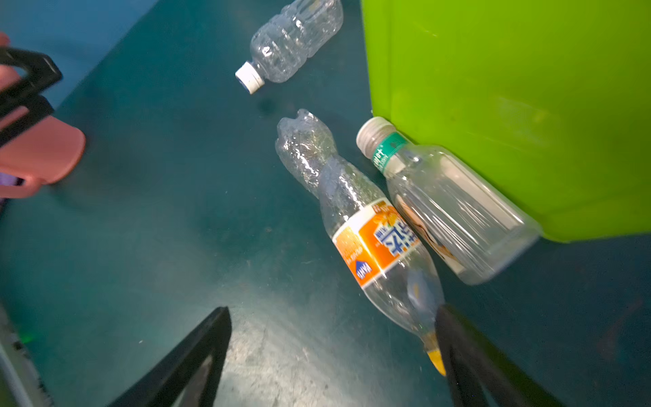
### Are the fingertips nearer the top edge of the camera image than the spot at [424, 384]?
Yes.

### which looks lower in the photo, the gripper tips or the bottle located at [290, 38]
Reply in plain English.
In the photo, the gripper tips appear lower than the bottle located at [290, 38].

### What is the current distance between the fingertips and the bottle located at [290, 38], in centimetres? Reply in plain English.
It measures 28.6 centimetres.

